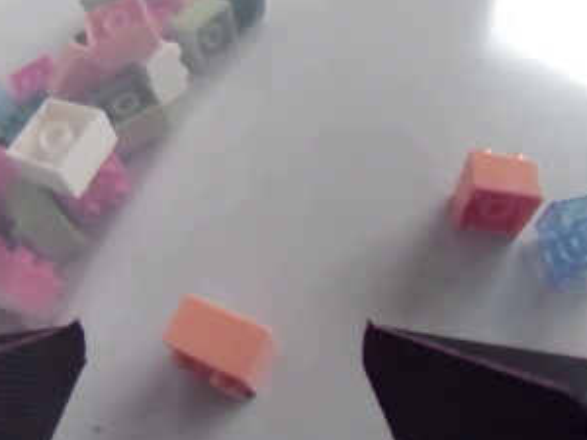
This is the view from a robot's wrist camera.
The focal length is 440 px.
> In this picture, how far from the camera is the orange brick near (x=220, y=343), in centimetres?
The camera is 13.5 centimetres from the orange brick near (x=220, y=343).
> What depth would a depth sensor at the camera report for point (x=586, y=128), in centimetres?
Estimated at 21.2 centimetres.
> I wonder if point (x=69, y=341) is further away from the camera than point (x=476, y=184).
Nope.
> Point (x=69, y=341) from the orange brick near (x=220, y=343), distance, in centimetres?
My estimate is 5.4 centimetres.
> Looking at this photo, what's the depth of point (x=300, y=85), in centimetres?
23.3 centimetres from the camera.
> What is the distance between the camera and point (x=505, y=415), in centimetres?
It's about 5.7 centimetres away.
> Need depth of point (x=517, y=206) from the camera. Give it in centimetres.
I'd estimate 16.4 centimetres.
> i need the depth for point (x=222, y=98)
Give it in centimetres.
23.1 centimetres, roughly.
